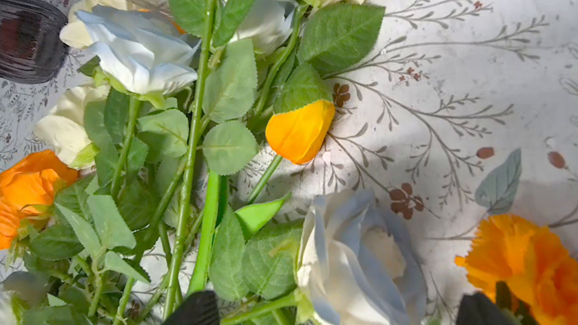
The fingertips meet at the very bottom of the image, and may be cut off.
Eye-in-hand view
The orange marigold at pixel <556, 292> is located 78 mm from the end effector's fingertips.
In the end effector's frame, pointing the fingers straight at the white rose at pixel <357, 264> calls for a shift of 6 mm right and 34 mm down.
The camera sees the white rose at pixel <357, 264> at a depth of 149 mm.
